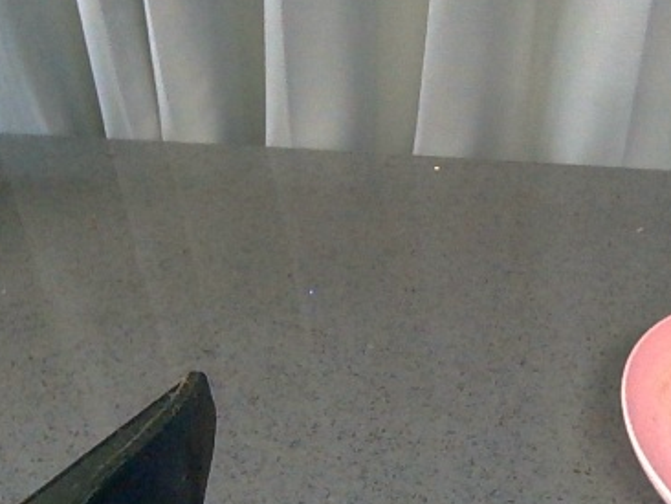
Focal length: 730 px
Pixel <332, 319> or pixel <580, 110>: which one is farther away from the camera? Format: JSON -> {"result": "pixel <580, 110>"}
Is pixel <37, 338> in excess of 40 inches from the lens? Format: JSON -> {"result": false}
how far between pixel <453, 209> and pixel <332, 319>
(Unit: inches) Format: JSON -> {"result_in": 7.4}
